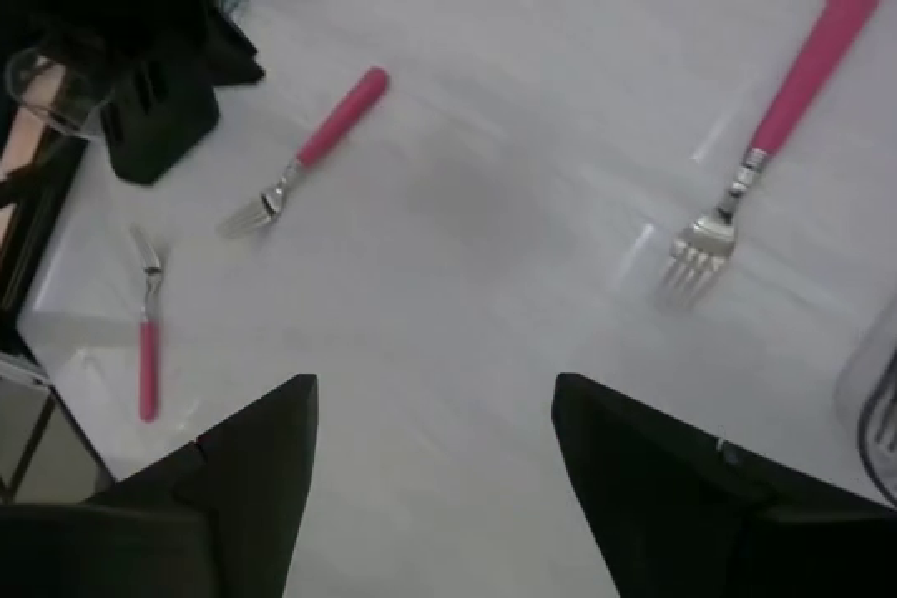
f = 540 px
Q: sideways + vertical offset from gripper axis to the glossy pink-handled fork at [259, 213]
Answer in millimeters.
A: Left 119 millimeters; down 37 millimeters
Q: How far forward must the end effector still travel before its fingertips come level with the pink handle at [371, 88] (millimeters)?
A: 347 millimeters
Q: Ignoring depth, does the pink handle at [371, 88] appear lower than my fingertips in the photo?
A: No
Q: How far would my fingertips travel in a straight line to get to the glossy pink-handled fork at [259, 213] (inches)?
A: 15.5 inches
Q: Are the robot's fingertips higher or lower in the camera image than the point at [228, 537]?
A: Higher
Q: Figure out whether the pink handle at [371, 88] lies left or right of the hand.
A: Left
